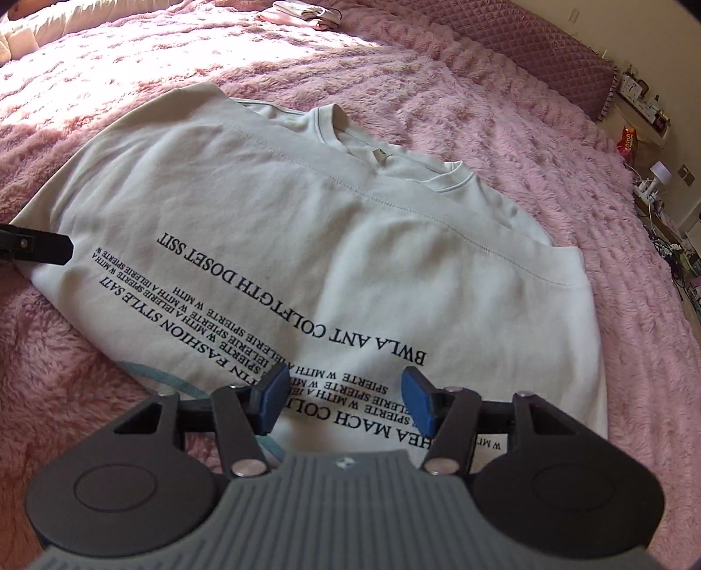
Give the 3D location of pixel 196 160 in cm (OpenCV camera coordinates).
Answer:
(-12.3, -10.9, 23.4)

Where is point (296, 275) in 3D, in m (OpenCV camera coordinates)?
(-0.030, -0.011, 0.193)

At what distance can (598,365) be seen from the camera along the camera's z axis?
0.694 ft

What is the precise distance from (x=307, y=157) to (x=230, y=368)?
210 mm

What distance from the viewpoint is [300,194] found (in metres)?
0.243

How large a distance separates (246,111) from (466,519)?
38.0 cm

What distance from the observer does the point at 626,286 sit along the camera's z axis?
0.350 m

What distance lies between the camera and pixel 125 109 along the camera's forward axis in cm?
27.1

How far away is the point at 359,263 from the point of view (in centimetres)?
21.4

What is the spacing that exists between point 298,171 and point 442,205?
136mm

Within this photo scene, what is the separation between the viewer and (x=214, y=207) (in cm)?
20.9

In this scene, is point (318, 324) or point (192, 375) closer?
point (192, 375)

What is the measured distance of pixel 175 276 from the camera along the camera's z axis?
0.554ft

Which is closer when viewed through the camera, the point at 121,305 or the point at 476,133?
the point at 121,305

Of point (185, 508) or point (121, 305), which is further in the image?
point (121, 305)

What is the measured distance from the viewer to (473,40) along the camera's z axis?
3.980 feet

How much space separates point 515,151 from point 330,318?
1.742 ft

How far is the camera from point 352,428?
0.498ft

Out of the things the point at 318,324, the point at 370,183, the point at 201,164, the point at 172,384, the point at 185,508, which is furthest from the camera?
the point at 370,183

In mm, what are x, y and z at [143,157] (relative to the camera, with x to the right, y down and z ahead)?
(-168, -112, 217)

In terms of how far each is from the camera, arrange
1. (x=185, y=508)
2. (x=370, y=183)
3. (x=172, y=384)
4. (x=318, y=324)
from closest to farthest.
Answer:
(x=185, y=508), (x=172, y=384), (x=318, y=324), (x=370, y=183)

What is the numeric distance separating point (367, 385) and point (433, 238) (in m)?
0.140

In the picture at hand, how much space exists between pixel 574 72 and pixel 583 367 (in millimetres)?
1829
